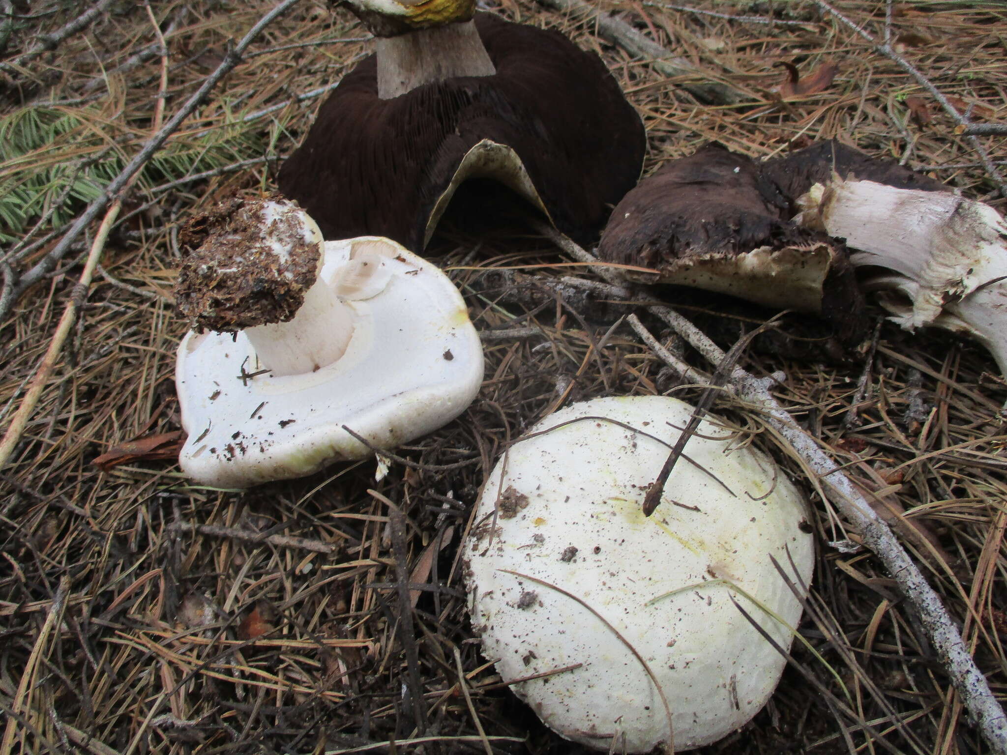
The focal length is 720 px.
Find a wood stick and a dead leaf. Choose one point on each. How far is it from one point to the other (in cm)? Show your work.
Wood stick: pixel (258, 537), depth ≈ 21.8 cm
Dead leaf: pixel (142, 450), depth ≈ 24.0 cm
Gap in the image plane ≈ 5.2 cm
Depth gap = 24.0 − 21.8 = 2.2 cm
Distance = √(gap in the image plane² + depth gap²) = √(5.2² + 2.2²) = 5.6 cm
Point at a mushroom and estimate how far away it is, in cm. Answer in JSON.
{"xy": [462, 127], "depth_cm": 24.2}
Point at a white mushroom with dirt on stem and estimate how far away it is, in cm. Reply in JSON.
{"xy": [311, 346], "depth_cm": 21.2}
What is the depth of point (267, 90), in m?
0.365
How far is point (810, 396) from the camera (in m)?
0.226
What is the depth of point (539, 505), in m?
0.187
